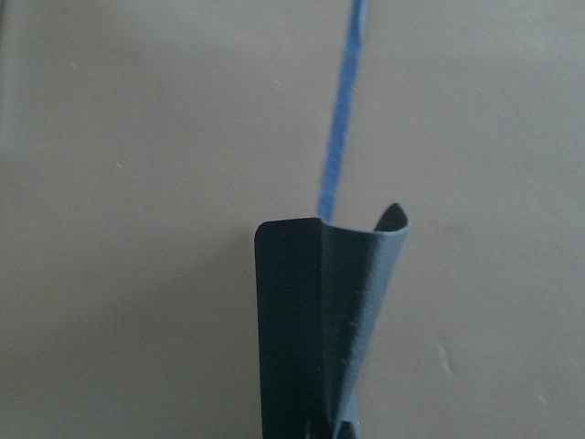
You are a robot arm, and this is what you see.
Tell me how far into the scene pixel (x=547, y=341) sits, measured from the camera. About 20.6 cm.
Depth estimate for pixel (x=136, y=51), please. About 28.1 cm.
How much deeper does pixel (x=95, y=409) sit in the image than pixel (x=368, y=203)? About 4.2 cm.
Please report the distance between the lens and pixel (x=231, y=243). About 25.6 cm.
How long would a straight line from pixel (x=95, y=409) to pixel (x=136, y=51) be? About 23.7 cm.
